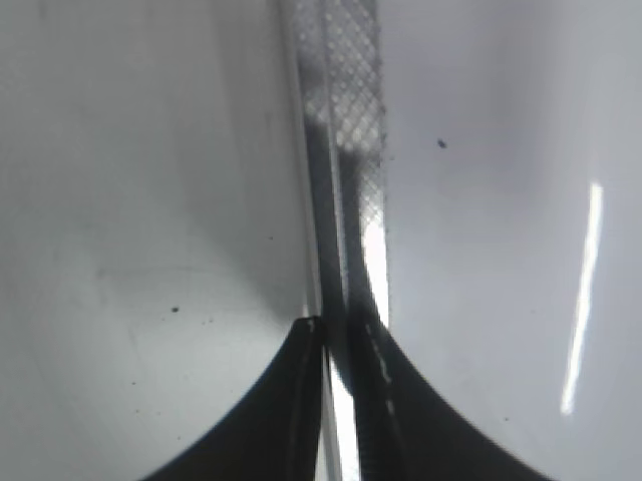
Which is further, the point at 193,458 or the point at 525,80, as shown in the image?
the point at 525,80

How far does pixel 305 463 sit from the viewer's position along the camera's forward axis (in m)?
0.073

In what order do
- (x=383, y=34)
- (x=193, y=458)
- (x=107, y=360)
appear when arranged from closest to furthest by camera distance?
(x=193, y=458) < (x=383, y=34) < (x=107, y=360)

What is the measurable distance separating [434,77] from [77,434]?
0.132 m

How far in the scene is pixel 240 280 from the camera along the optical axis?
0.123 metres

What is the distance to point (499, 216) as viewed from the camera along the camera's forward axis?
11.7cm

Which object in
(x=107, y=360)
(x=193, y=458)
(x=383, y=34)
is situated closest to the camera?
(x=193, y=458)

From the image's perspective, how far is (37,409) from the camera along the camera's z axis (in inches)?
5.25

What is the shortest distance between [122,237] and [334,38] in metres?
0.065

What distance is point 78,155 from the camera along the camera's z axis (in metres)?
0.106

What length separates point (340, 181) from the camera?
0.348ft

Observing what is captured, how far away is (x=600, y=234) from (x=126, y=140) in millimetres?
112

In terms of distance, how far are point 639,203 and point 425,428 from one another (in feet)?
0.278

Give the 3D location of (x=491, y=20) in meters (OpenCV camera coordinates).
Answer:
(0.035, -0.042, 0.103)

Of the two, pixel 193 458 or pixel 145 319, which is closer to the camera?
pixel 193 458

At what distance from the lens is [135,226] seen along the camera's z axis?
11.4 cm

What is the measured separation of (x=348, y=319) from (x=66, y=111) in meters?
0.076

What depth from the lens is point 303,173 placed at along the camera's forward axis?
109mm

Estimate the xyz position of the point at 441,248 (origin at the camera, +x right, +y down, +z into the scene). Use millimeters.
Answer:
(29, 6, 119)

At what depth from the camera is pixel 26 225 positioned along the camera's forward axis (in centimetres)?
11.2

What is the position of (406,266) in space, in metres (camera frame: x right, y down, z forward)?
(0.021, 0.010, 0.120)
